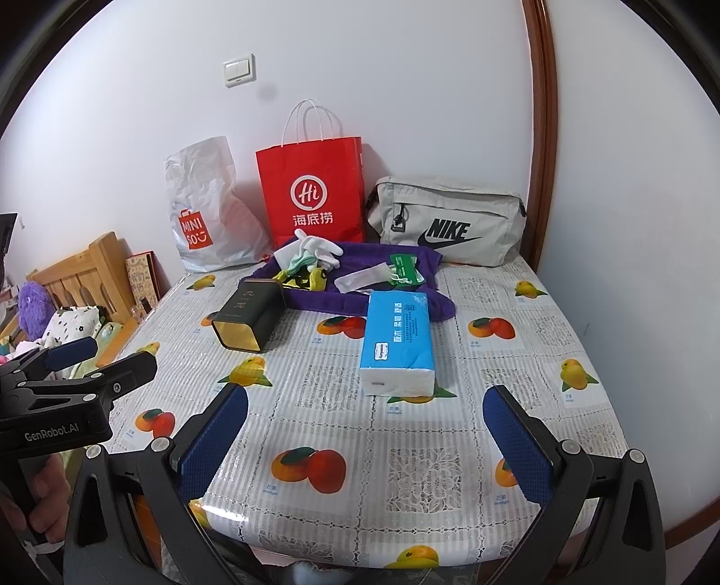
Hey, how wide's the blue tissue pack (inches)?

3.3 in

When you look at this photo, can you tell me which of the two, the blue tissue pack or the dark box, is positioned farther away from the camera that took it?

the dark box

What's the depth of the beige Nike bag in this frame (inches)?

21.9 in

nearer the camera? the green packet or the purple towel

the green packet

